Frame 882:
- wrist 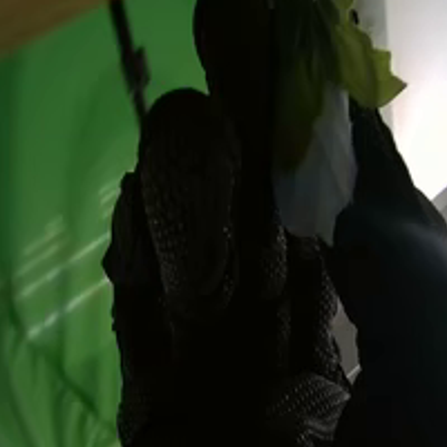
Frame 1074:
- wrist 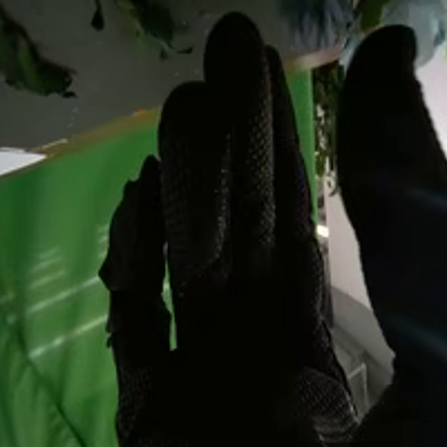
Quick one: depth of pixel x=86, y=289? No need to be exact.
The camera is 125 cm from pixel x=86, y=289.

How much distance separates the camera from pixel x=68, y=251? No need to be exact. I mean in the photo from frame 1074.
121 cm or so.

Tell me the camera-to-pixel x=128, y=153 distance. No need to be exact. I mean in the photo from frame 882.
About 121 cm.

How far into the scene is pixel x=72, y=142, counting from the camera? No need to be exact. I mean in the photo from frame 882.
About 113 cm.

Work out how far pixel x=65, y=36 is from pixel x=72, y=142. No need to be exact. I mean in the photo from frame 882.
Looks like 25 cm.

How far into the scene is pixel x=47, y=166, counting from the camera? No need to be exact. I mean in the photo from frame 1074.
It's 116 cm away.

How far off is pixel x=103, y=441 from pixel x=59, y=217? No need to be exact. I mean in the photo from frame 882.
My estimate is 68 cm.

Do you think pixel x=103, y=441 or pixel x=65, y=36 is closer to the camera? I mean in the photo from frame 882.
Looks like pixel x=65, y=36.

